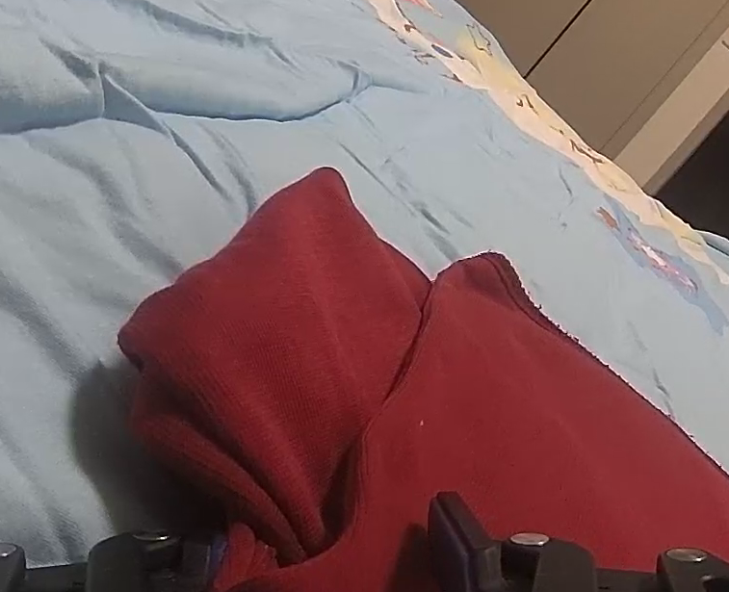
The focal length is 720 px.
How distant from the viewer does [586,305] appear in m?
0.465

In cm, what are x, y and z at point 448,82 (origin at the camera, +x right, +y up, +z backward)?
(10.4, 26.5, -86.4)

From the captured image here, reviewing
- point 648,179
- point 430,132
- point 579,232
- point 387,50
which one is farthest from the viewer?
point 648,179

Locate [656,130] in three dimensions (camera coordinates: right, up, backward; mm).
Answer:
(1179, 682, -2709)

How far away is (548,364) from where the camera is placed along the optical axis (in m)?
0.264

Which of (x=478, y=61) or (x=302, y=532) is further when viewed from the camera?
(x=478, y=61)

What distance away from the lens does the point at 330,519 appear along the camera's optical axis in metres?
0.139

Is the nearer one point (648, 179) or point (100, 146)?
point (100, 146)

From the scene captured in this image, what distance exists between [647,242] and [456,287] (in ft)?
2.419

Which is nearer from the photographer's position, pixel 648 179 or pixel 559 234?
pixel 559 234

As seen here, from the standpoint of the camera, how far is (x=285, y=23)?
1.664 ft

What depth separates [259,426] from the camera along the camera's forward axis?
0.131 meters

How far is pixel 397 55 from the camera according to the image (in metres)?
0.784

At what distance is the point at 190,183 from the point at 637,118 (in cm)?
284.6

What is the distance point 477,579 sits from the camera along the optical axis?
10.6 cm

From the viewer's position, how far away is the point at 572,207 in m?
0.722

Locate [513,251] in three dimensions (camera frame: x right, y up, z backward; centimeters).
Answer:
(9.3, 2.8, -44.5)

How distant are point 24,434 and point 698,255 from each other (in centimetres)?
129.7

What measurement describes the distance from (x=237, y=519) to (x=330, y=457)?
3.0 centimetres

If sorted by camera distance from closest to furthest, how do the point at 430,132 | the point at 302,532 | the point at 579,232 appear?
the point at 302,532
the point at 430,132
the point at 579,232

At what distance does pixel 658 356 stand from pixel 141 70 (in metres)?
0.402

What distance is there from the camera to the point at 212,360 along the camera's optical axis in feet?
0.438

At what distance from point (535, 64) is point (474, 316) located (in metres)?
2.787
